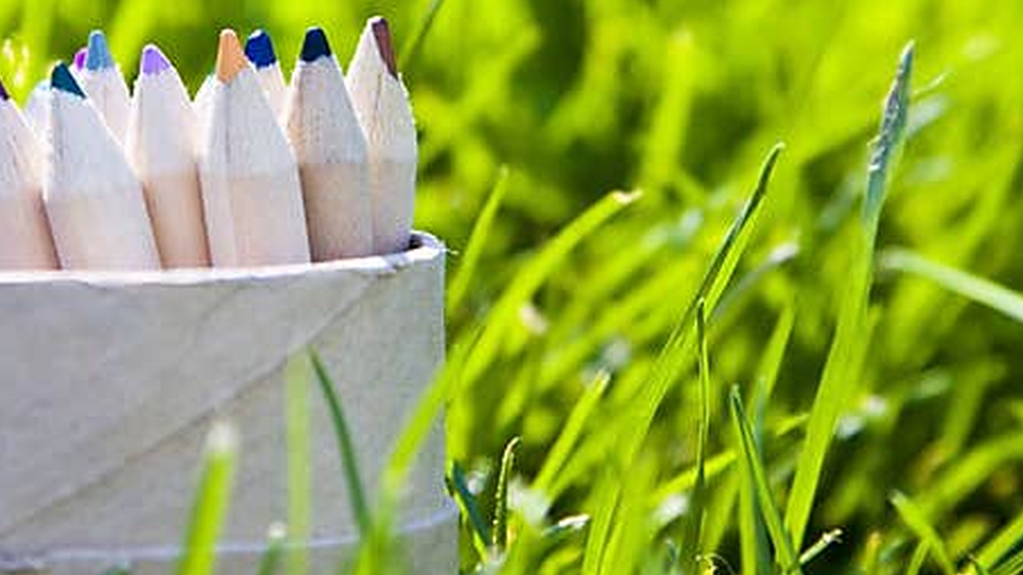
The bundle of colored pencils appears at a camera distance of 31.7 centimeters.
